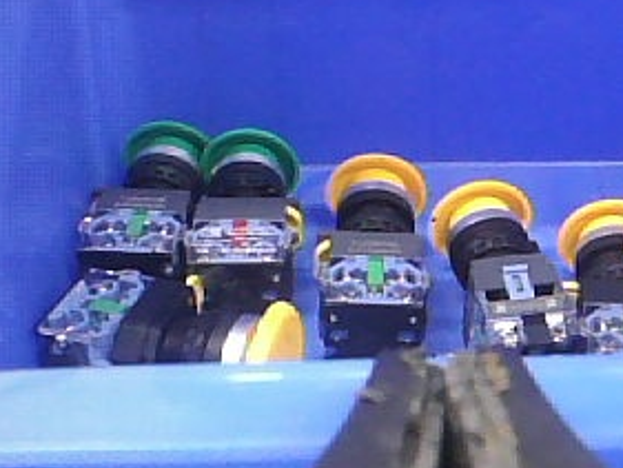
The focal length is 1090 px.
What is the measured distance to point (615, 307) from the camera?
13.70 inches

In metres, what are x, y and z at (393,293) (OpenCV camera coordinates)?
(0.027, 0.020, 0.356)

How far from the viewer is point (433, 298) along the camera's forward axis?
15.51 inches

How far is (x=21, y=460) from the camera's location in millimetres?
133

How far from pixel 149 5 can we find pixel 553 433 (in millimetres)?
360

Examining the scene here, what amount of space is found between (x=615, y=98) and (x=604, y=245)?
0.311 ft

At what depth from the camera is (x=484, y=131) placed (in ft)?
1.486

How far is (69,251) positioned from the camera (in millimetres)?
388

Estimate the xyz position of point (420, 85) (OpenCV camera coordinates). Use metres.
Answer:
(0.044, -0.061, 0.442)

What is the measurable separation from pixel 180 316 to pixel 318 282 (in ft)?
0.156

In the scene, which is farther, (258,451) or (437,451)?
(258,451)

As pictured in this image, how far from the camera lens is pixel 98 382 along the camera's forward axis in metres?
0.139

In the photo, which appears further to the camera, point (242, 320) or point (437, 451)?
point (242, 320)

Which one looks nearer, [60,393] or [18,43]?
[60,393]

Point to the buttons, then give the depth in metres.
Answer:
(617,265), 0.365 metres

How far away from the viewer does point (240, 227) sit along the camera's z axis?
0.384 metres

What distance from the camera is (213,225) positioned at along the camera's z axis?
386 mm

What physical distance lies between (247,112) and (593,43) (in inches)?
5.65
